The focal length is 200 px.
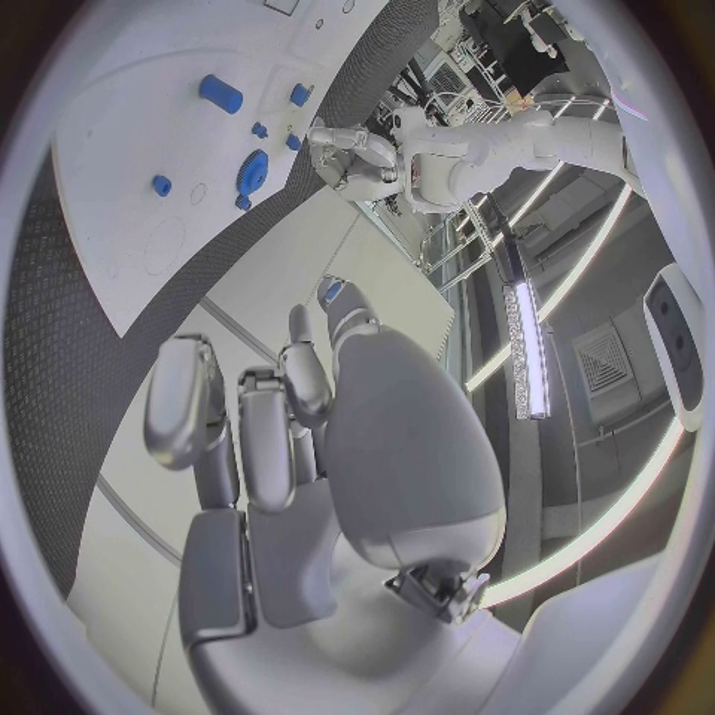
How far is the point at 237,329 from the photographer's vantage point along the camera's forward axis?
0.885 m

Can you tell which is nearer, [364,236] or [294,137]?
[294,137]

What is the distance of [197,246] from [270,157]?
0.167 meters

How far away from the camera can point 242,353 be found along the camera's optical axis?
0.892 m

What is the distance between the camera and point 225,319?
0.862m

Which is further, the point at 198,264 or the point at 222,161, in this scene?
the point at 198,264

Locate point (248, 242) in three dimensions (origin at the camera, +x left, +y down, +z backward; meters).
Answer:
(0.247, -0.222, -0.420)

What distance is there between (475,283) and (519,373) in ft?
7.960

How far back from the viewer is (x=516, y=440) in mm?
1485

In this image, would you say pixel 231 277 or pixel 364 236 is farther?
pixel 364 236

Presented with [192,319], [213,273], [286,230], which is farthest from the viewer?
[286,230]

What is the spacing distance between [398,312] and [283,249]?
783 millimetres

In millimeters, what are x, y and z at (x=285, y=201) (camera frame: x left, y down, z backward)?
(174, -334, -464)

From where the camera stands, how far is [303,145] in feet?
1.052

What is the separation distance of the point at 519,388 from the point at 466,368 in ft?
5.480

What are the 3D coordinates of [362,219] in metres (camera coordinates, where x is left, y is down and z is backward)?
(-0.083, -0.723, -1.208)

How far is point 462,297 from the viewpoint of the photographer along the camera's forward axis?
2.252m

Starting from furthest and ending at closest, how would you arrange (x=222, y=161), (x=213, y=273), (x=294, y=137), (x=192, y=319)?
(x=192, y=319) → (x=213, y=273) → (x=294, y=137) → (x=222, y=161)

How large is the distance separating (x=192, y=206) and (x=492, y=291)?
113.08 inches

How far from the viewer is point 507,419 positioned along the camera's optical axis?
164.4 centimetres

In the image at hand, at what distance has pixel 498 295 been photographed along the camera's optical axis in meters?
2.051

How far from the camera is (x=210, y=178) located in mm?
173

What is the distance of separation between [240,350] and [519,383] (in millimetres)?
1143
